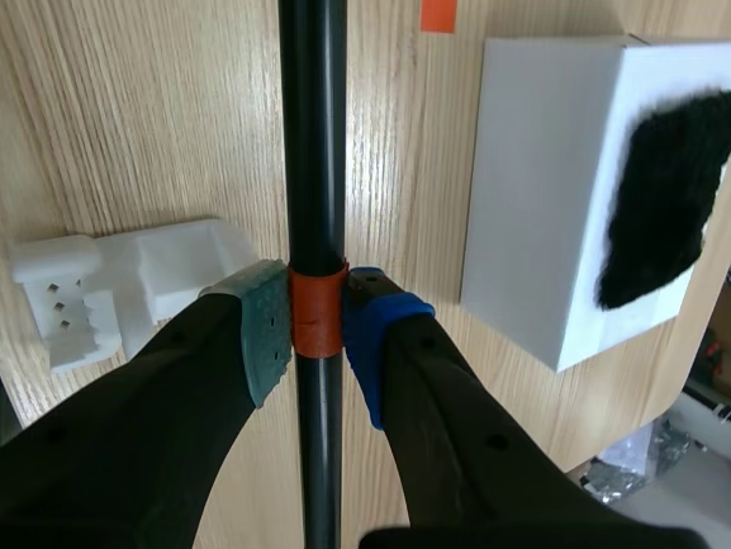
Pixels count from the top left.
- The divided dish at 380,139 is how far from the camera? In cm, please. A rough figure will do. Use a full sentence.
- The camera can't see the divided dish from here.
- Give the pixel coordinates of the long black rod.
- 314,133
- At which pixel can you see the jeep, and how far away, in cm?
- I can't see the jeep here.
